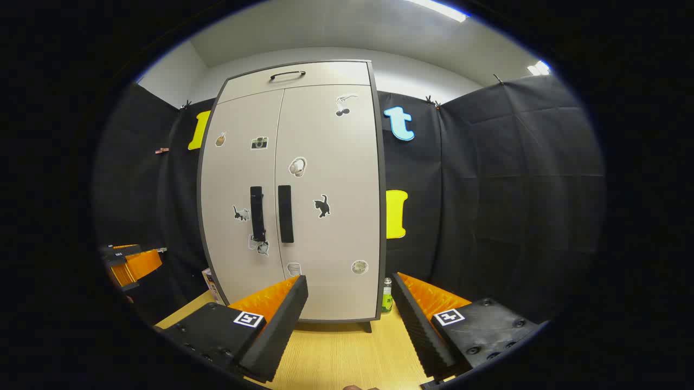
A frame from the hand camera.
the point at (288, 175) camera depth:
39.0 cm
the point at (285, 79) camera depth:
38.0 cm
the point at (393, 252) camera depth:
101.9 cm
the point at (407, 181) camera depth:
101.6 cm
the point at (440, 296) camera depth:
9.3 cm
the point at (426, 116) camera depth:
103.3 cm
